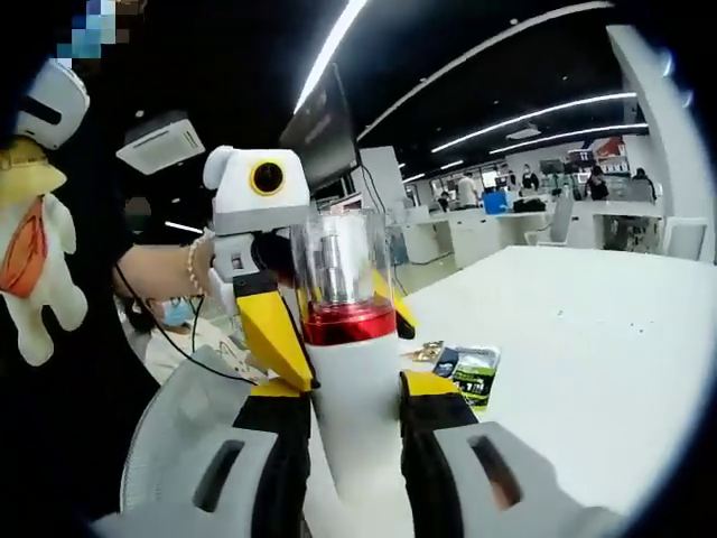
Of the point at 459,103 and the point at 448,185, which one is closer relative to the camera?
the point at 459,103

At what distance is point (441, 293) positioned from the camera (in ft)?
2.40

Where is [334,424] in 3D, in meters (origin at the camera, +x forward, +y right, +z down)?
(0.082, -0.009, 0.064)

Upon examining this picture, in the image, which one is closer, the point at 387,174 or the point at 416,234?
the point at 416,234

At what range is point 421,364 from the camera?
416 millimetres

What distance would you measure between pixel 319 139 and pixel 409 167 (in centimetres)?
532.1

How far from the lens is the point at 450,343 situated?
45.1cm

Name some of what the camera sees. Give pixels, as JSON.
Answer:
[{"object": "grey mesh chair", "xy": [185, 432]}, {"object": "white table", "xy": [583, 336]}]

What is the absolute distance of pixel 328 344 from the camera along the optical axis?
0.09 m

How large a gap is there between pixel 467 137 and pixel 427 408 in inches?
228.71

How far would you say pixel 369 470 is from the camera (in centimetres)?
7.8

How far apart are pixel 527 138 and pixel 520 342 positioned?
658.4cm

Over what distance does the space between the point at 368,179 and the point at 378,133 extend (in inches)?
39.71

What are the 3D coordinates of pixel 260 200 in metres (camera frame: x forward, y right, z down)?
(0.158, -0.069, -0.050)

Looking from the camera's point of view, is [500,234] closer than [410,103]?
Yes

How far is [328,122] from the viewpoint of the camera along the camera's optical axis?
0.63 meters

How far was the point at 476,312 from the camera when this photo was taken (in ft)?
1.77

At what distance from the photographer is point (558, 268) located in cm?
59.0
